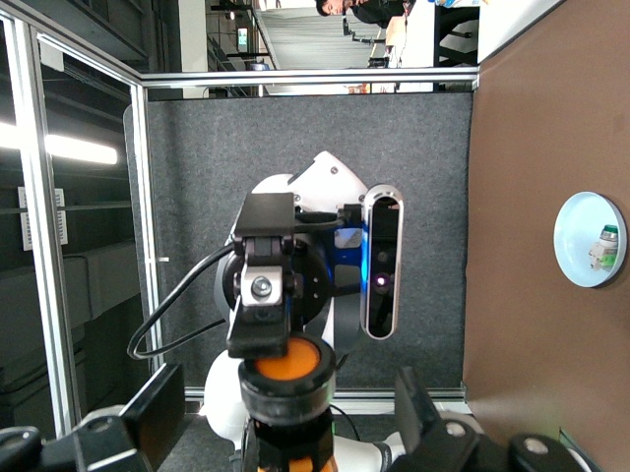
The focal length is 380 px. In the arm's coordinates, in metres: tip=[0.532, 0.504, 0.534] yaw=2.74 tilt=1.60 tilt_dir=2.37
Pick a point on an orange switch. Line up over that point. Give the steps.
Orange switch: at (287, 361)
Going straight down, the gripper lands: right of the image
Offset right in the image ≈ -0.014 m
Offset up in the image ≈ -0.007 m
Image right, in the arm's axes = (cos(yaw), sin(yaw)) = (cos(2.74), sin(2.74)) = (-0.920, 0.391)
Image up, in the arm's axes = (-sin(yaw), cos(yaw)) = (-0.391, -0.920)
Move = offset right * image right + offset up * image up = -0.014 * (-0.920, 0.391) + (-0.007) * (-0.391, -0.920) = (0.016, 0.001) m
Target = tip + move = (0.532, 0.504) + (0.016, 0.001) = (0.548, 0.505) m
Length of the move = sqrt(0.016^2 + 0.001^2) = 0.016 m
Lined up before the move (within 0.02 m)? 0.016 < 0.02, so yes
